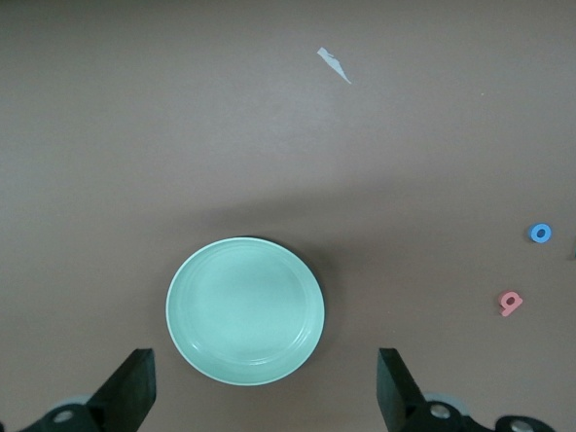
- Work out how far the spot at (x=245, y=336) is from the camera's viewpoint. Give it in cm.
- 49.7 cm.
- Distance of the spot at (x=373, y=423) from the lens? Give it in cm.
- 52.4 cm.
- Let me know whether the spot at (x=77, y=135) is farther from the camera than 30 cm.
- Yes.
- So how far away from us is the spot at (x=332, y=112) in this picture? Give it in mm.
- 453 mm.
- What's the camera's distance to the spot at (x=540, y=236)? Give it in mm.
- 472 mm.
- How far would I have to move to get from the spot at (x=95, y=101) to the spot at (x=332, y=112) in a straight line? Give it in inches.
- 11.3 in.
